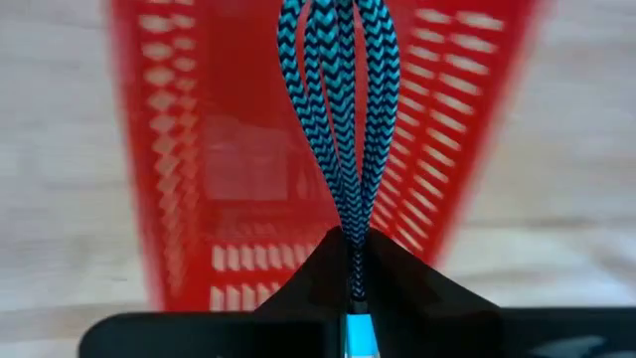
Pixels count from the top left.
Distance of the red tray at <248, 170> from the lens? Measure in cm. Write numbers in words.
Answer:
Sixteen centimetres
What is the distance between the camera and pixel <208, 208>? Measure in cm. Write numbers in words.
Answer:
Sixteen centimetres
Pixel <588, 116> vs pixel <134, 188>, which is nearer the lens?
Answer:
Pixel <134, 188>
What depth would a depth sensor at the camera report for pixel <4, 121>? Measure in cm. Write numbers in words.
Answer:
Twelve centimetres
